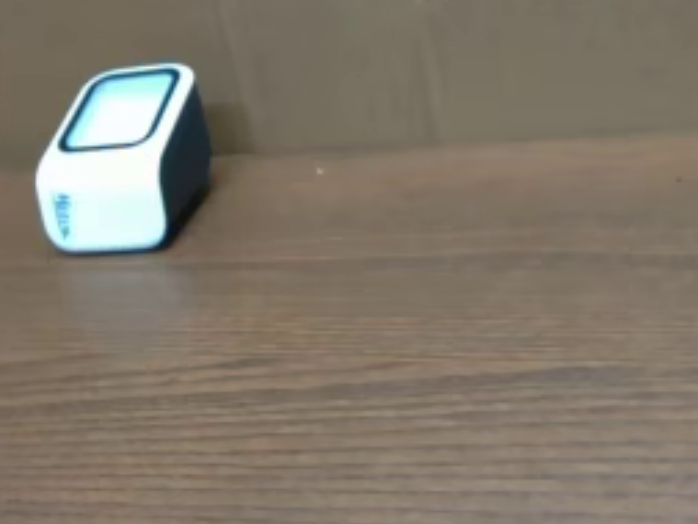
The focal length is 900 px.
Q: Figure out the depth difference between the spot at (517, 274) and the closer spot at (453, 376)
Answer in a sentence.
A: The distance from the camera to the spot at (517, 274) exceeds that to the spot at (453, 376) by 2.5 inches.
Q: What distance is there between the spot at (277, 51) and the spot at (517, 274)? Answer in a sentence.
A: The estimated distance from the spot at (517, 274) to the spot at (277, 51) is 10.9 inches.
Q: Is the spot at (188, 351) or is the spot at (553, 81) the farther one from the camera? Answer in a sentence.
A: Between the spot at (188, 351) and the spot at (553, 81), the greater distance from the camera belongs to the spot at (553, 81).
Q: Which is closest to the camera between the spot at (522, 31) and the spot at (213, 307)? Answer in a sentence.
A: From the camera's viewpoint, the closer of the spot at (522, 31) and the spot at (213, 307) is the spot at (213, 307).
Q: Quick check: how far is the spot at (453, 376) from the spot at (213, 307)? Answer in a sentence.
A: distance from the spot at (453, 376) to the spot at (213, 307) is roughly 6.2 inches
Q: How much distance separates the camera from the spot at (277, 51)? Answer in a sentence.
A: The spot at (277, 51) is at a depth of 25.6 inches.
